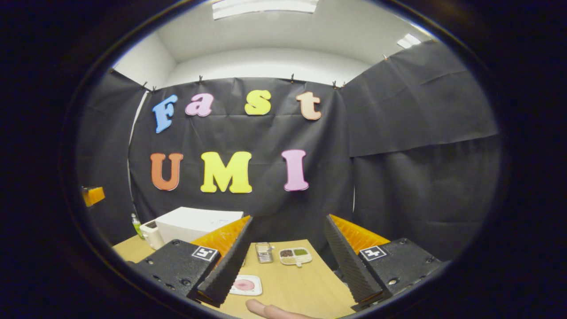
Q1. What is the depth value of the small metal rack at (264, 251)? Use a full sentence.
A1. The distance from the camera to the small metal rack at (264, 251) is 602 mm.

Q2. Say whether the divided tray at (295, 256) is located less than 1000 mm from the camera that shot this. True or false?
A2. True

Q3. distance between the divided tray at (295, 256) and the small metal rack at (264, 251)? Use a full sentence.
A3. A straight line from the divided tray at (295, 256) to the small metal rack at (264, 251) would be 172 mm long.

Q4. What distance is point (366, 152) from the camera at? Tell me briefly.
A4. Point (366, 152) has a depth from the camera of 945 mm.

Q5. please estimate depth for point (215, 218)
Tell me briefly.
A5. Measured from the camera, point (215, 218) is 671 mm away.

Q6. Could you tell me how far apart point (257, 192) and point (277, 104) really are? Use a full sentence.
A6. In the real scene, point (257, 192) and point (277, 104) are separated by 754 mm, point to point.

